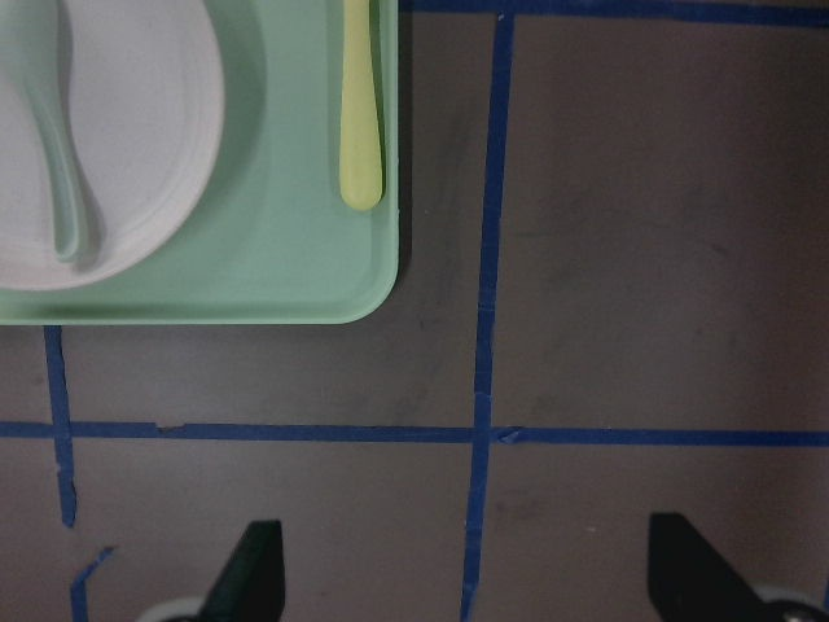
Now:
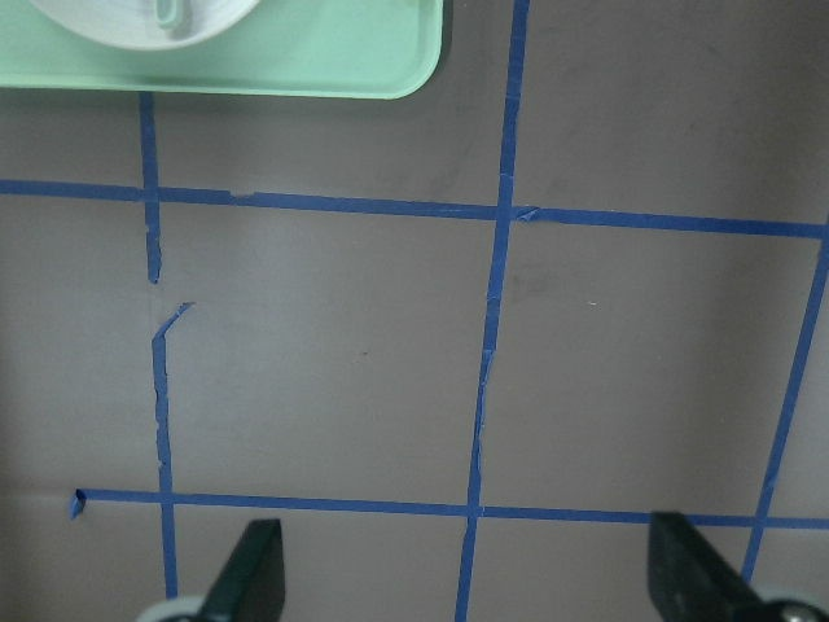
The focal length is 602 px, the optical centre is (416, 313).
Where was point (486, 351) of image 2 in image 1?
[467, 587]
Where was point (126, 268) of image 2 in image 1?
[36, 512]
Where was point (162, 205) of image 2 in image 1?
[75, 441]
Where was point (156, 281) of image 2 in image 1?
[71, 525]
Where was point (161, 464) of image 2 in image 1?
out of view
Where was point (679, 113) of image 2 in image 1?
[683, 319]
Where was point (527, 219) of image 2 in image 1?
[509, 441]
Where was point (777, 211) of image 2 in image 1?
[802, 421]
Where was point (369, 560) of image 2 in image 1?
out of view
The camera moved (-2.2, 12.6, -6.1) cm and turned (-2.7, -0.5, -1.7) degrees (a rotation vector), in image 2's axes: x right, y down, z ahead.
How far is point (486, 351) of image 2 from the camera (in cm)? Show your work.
Same point in image 1: (467, 587)
Lens distortion: small
Without the rotation = (467, 587) rotated by (2.7, 0.5, 1.7) degrees = (464, 555)
Shift in y = 555 - 351 = 204 px
Pixels from centre = 555 - 313 = 242 px
Depth = (focal length * move down - pixels from centre * move ahead) / shift = (602 * 12.6 - 242 * (-6.1)) / 204 = (7585.2 - (-1476.2)) / 204 = 9061.4 / 204 = 44.4 cm
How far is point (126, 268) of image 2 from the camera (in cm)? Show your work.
Same point in image 1: (36, 512)
Lens distortion: small
Without the rotation = (36, 512) rotated by (2.7, 0.5, 1.7) degrees = (43, 469)
Shift in y = 469 - 268 = 201 px
Pixels from centre = 469 - 313 = 156 px
Depth = (focal length * move down - pixels from centre * move ahead) / shift = (602 * 12.6 - 156 * (-6.1)) / 201 = (7585.2 - (-951.6)) / 201 = 8536.8 / 201 = 42.5 cm
